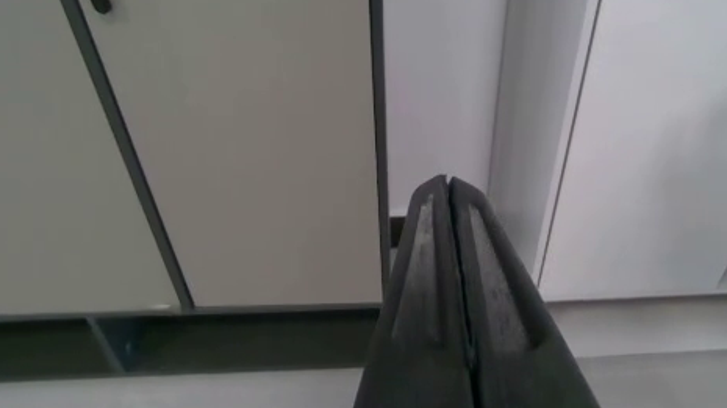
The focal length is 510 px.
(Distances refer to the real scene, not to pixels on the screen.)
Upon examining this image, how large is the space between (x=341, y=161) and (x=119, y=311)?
322 millimetres

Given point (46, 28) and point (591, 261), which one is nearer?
point (46, 28)

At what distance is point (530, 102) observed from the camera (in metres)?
0.545

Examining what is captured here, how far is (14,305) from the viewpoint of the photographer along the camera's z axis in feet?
1.918

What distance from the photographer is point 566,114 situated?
449mm

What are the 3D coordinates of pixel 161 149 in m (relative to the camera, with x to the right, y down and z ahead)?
(-0.177, -0.048, 0.465)

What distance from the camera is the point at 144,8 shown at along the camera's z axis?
0.391 meters

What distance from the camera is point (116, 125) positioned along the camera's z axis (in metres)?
0.450

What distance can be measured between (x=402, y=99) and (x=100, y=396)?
54.8 cm

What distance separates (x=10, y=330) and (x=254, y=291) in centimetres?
37.2

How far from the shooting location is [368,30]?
39.8 cm

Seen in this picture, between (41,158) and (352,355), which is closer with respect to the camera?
(41,158)

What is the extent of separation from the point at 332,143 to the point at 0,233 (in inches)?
13.44

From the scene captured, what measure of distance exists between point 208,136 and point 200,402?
1.206 feet

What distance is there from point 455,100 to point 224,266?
381mm

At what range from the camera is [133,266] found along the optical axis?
551mm

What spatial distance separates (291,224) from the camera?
20.39 inches

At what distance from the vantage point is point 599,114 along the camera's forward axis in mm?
449

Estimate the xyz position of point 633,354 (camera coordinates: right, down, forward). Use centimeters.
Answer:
(37.7, 21.0, 67.6)

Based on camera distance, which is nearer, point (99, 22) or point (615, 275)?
point (99, 22)

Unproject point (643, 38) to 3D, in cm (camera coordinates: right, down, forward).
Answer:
(23.2, -13.8, 40.7)
